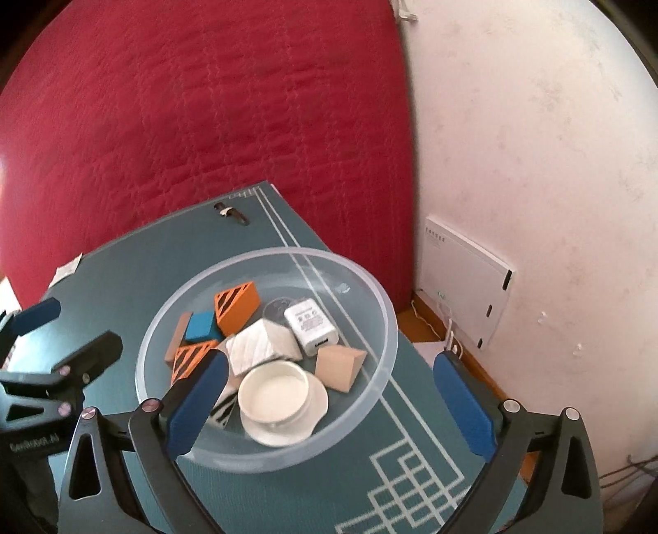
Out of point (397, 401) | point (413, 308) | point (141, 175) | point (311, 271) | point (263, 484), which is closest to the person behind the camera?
point (263, 484)

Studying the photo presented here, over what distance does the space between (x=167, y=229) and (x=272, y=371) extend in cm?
50.3

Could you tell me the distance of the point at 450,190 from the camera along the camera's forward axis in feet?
2.310

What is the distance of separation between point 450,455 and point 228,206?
0.593 m

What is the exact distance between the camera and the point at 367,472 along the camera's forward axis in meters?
0.123

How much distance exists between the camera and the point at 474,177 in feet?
1.933

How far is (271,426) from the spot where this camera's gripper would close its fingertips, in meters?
0.067

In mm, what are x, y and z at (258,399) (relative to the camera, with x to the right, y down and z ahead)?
(-48, 82, 154)

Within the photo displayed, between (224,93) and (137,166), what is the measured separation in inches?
12.14

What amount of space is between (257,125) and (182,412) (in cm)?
69.5

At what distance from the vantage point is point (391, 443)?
0.138m

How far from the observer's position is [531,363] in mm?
527

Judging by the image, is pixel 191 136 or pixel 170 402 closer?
pixel 170 402

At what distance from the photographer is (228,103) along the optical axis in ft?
1.671

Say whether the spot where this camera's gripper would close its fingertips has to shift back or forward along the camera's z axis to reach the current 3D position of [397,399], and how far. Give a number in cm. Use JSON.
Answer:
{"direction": "forward", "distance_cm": 3.4}

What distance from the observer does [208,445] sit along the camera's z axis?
0.140 metres

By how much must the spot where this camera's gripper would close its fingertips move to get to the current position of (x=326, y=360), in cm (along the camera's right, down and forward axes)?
(-0.3, 2.4, 5.1)

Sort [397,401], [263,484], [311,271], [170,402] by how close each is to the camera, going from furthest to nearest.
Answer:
[311,271]
[397,401]
[263,484]
[170,402]

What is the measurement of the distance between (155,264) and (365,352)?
0.394 m

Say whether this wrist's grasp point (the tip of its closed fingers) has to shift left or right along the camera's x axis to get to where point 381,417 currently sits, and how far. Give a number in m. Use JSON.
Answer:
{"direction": "right", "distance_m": 0.035}

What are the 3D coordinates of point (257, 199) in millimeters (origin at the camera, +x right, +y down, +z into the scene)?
(-165, -179, 543)

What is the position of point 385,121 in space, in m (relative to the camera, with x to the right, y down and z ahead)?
(0.179, -0.494, 0.678)

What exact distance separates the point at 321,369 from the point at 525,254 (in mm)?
610

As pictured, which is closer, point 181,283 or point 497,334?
point 181,283

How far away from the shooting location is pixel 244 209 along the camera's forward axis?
50.2 cm

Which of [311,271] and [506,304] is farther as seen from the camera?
[506,304]

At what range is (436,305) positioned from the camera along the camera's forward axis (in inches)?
37.26
